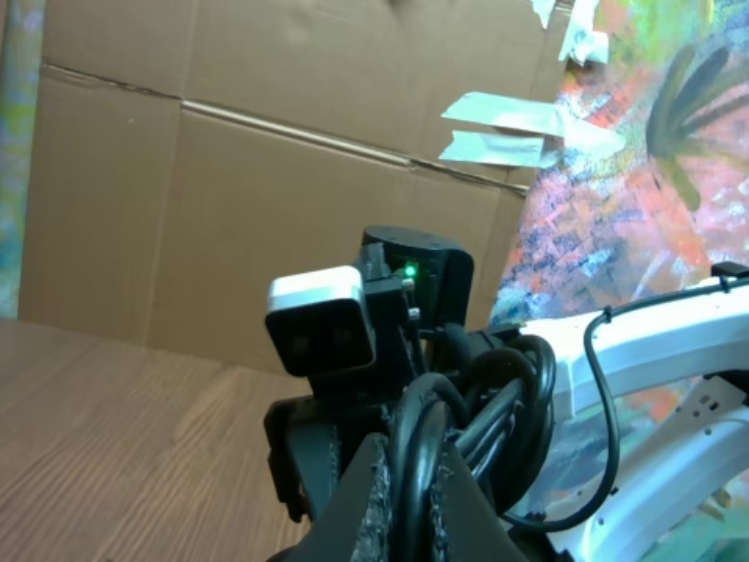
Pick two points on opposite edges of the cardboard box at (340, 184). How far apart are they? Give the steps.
Actual size ≈ 80.7 cm
Opposite edges: (31, 184), (521, 184)
Size in the image = 521 − 31 = 490 px
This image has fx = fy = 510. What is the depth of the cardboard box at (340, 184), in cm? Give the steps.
Distance from the camera = focal length × actual size ÷ size in the image = 510 × 80.7 ÷ 490 = 84.0 cm
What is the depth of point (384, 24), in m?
0.792
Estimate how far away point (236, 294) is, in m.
0.882
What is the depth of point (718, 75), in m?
0.863
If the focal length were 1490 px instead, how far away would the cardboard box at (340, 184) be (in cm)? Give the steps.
Distance from the camera = focal length × actual size ÷ size in the image = 1490 × 80.7 ÷ 490 = 245.4 cm
